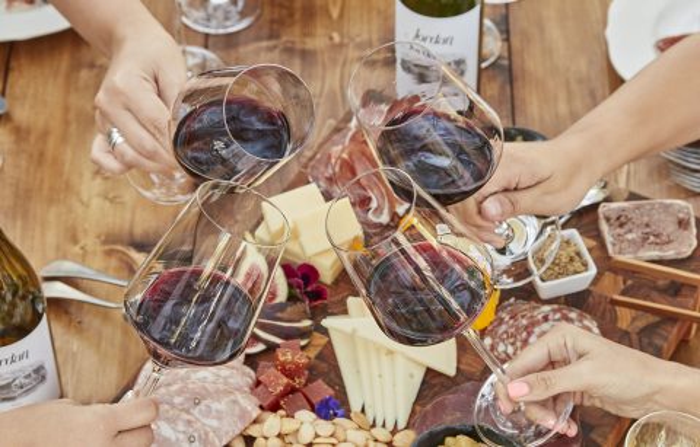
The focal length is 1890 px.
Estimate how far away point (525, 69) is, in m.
1.674
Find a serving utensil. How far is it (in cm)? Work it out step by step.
Pixel: (78, 273)
Edge pixels: (44, 267), (127, 281)
Size in the image = √((127 − 44)² + (281 − 267)²) = 84 px
True size ≈ 6.8 cm
Depth = focal length × true size ÷ size in the image = 1890 × 6.8 ÷ 84 = 153.0 cm
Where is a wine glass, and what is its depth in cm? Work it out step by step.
Pixel: (438, 136)
Edge pixels: (371, 51), (540, 273)
Size in the image = √((540 − 371)² + (273 − 51)²) = 279 px
True size ≈ 19.6 cm
Depth = focal length × true size ÷ size in the image = 1890 × 19.6 ÷ 279 = 132.8 cm
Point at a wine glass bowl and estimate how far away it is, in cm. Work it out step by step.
Pixel: (206, 278)
Edge pixels: (156, 380), (251, 190)
Size in the image = √((251 − 156)² + (380 − 190)²) = 212 px
True size ≈ 14.0 cm
Depth = focal length × true size ÷ size in the image = 1890 × 14.0 ÷ 212 = 124.8 cm
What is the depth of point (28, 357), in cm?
136.6
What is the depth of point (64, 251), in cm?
155.5
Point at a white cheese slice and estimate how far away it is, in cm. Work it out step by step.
Pixel: (413, 353)
Edge pixels: (334, 319), (455, 364)
Size in the image = √((455 − 334)² + (364 − 319)²) = 129 px
True size ≈ 9.9 cm
Depth = focal length × true size ÷ size in the image = 1890 × 9.9 ÷ 129 = 145.0 cm
